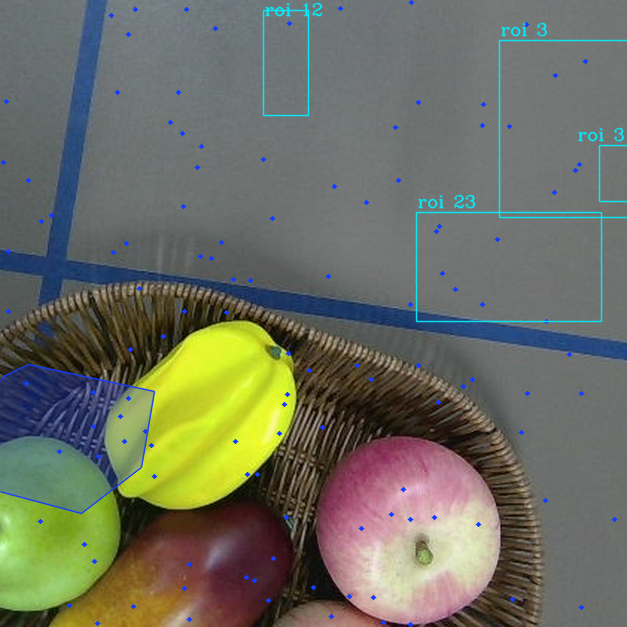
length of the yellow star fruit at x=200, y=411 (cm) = 9
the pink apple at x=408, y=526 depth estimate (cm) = 29
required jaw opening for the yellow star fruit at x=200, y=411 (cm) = 6
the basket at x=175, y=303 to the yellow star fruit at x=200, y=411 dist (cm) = 6
